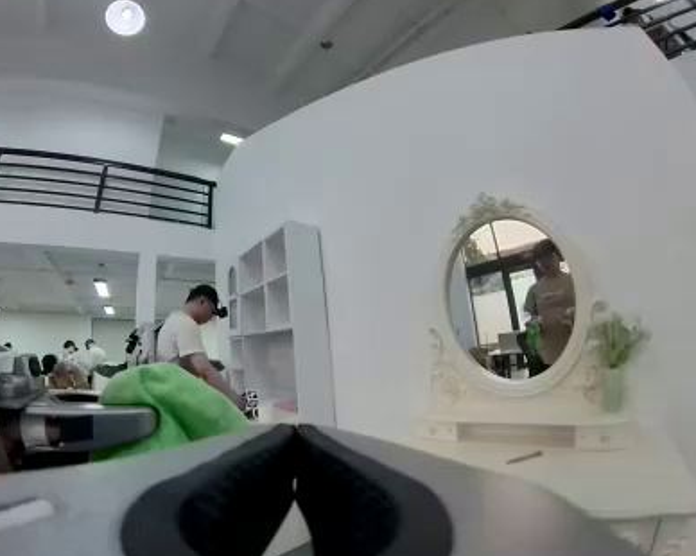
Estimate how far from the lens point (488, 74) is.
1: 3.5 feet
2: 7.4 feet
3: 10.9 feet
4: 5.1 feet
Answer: 1
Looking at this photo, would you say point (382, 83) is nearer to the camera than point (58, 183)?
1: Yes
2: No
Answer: 1
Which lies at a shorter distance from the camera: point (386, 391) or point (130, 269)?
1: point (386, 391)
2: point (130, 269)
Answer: 1
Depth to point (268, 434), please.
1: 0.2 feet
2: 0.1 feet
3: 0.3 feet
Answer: 3
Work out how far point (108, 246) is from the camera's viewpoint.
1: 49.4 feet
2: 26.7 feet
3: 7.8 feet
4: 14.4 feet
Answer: 3
